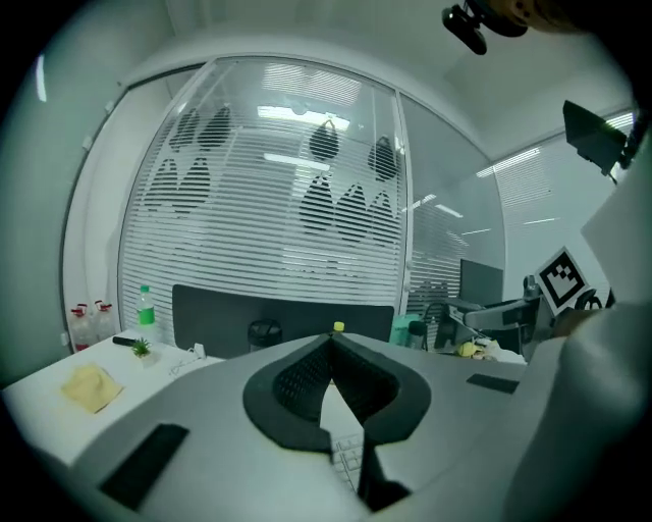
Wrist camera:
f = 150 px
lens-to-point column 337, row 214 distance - 580 mm
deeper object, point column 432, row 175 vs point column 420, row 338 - point column 432, row 175
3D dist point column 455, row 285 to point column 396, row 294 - 449 mm
